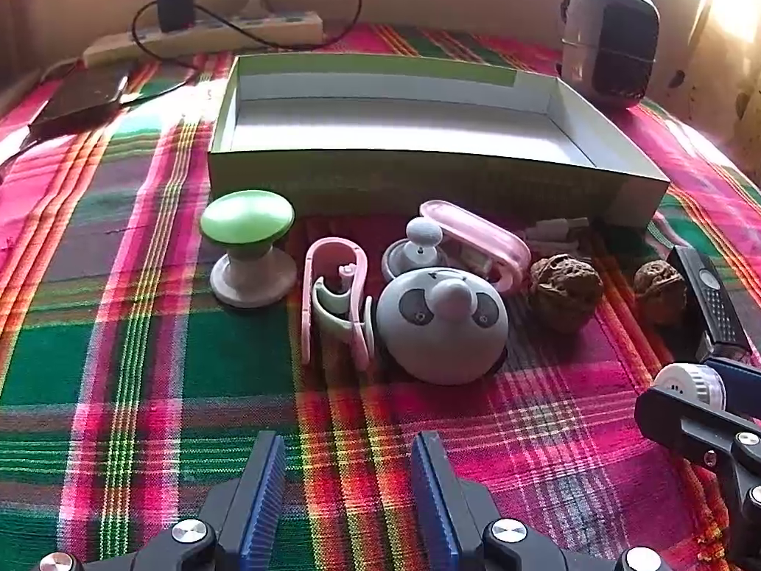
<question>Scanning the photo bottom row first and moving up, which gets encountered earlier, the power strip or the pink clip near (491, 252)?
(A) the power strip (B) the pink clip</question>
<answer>B</answer>
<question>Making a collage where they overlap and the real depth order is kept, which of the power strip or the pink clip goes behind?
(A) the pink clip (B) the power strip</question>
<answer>B</answer>
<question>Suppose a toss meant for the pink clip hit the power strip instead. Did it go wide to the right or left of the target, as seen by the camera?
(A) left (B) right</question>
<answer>A</answer>
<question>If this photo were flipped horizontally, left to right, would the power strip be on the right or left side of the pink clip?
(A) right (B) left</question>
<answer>A</answer>
